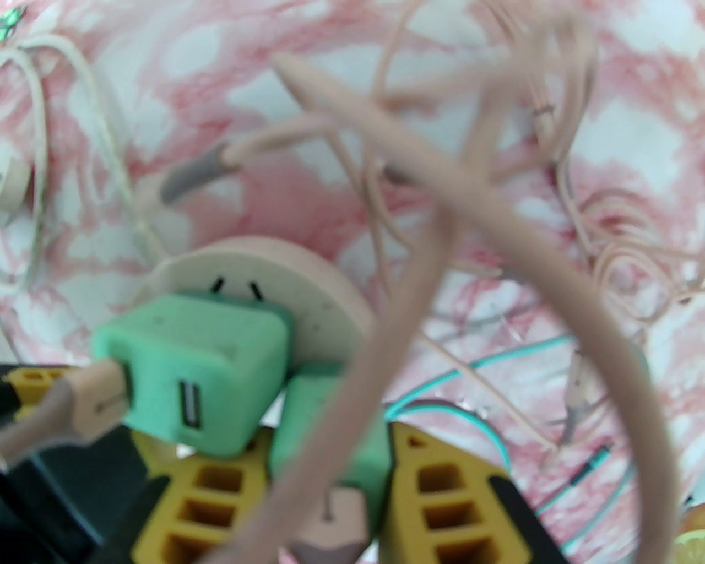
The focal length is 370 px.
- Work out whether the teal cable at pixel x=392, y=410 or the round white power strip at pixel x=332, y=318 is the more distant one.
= teal cable
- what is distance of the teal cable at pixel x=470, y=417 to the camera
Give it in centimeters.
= 15.0
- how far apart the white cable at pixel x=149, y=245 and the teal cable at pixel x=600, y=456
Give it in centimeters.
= 27.6
